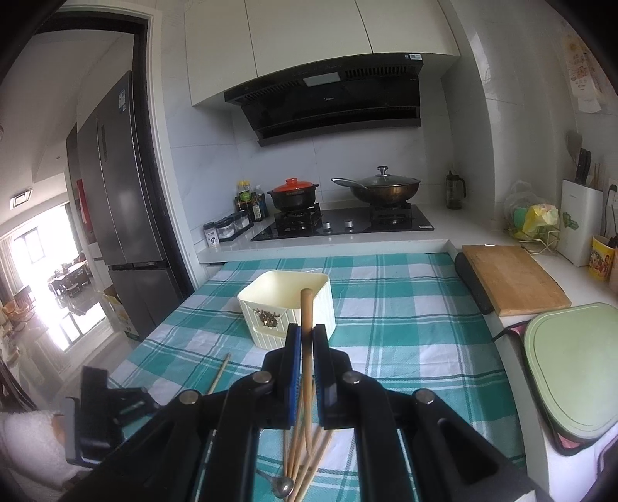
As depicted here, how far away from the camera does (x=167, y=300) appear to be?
1.150 metres

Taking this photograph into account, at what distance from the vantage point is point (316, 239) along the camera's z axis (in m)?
0.893

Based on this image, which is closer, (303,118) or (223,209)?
(303,118)

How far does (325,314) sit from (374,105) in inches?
40.33

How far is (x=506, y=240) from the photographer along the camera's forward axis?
1.928ft

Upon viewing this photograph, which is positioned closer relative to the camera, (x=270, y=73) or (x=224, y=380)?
(x=224, y=380)

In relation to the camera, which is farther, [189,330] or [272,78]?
[272,78]

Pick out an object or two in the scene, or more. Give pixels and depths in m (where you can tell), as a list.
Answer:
- wooden cutting board (514, 278)
- lidded wok (386, 187): 0.845 m
- red-lidded pot (294, 193): 1.023 m
- fridge (124, 200): 0.949 m
- pale green board (572, 355)
- holder (288, 305)

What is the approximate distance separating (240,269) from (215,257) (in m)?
0.189

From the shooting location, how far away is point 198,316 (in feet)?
2.098

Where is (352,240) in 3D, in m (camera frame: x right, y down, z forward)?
(0.164, -0.092, 0.817)

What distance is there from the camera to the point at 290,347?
99mm

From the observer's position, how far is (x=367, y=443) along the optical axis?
0.047 metres

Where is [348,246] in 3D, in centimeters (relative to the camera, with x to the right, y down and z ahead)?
(15.0, -6.9, 80.5)

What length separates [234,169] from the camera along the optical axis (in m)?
1.307

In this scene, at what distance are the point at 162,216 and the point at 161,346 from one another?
621 millimetres

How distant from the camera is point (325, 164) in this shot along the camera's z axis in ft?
4.086

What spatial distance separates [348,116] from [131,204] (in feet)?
3.879
